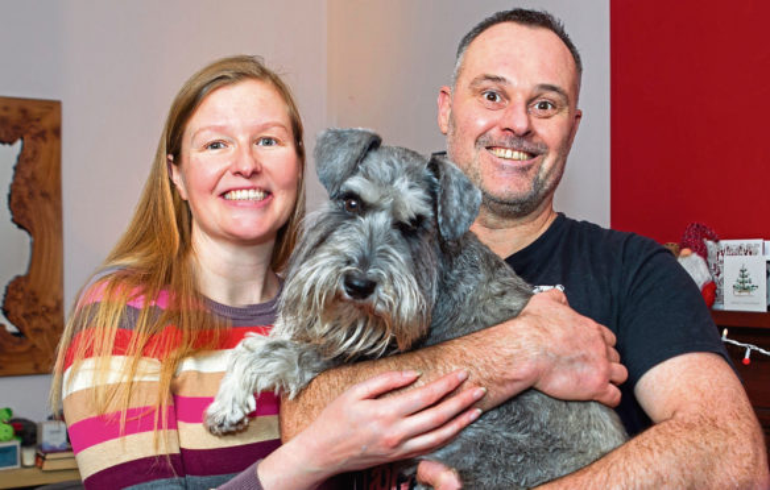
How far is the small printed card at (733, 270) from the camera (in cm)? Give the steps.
Endpoints: (736, 239), (736, 311)
Physical span ≈ 32.0 cm
Span in the image = 311 − 239 = 72 px
Focal length ≈ 760 px
Depth = focal length × physical span ÷ span in the image = 760 × 32.0 ÷ 72 = 337.8 cm
